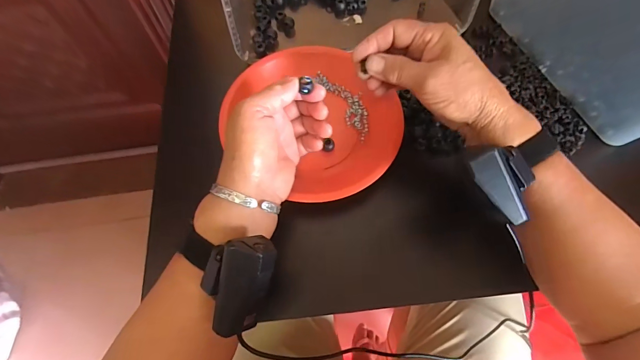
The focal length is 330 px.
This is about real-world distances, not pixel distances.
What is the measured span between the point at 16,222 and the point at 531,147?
144.3cm

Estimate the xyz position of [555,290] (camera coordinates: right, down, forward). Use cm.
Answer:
(19.9, 9.3, 27.7)

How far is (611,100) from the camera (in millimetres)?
366

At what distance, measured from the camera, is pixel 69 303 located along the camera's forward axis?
110.6 cm

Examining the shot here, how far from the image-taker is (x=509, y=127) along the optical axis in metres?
0.263

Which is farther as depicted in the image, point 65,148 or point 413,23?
point 65,148

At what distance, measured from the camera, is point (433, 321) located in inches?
18.79

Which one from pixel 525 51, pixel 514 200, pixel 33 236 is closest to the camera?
pixel 514 200

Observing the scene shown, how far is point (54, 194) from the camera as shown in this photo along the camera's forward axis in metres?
1.109

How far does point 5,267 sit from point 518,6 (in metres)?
1.495

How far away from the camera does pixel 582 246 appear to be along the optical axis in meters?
0.252

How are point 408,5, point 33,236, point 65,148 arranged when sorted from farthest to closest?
point 65,148, point 33,236, point 408,5

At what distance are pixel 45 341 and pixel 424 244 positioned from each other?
1276 mm

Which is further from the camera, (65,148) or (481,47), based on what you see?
(65,148)

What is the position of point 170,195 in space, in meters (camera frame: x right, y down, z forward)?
(-0.167, 0.018, 0.367)

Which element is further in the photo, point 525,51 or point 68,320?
point 68,320

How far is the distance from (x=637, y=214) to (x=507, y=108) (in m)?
0.243

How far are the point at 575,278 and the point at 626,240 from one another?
4.5 centimetres

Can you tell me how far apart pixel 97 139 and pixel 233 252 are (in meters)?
1.427

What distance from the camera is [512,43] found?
0.428 m

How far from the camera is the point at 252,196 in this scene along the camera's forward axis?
0.256 meters

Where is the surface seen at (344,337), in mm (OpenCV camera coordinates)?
(64, 410, 854)

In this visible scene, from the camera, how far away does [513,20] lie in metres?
0.436
